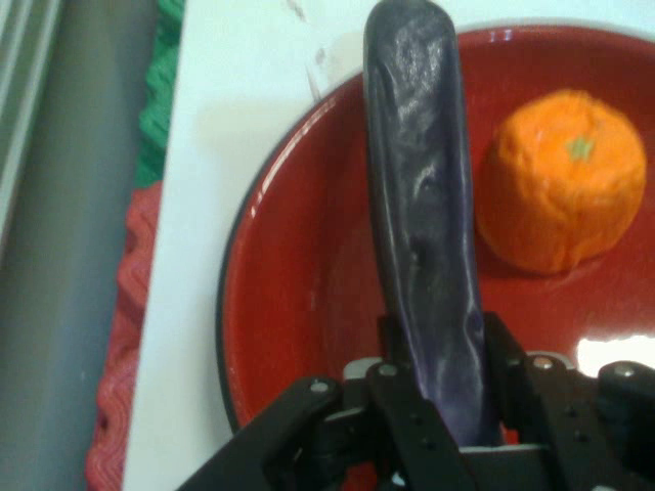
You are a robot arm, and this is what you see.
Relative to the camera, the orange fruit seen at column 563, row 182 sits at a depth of 21.8 cm.
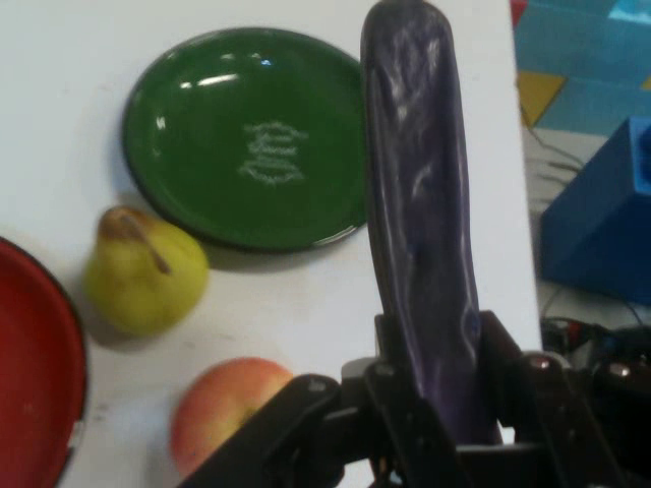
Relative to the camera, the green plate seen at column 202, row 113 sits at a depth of 51.1 cm.
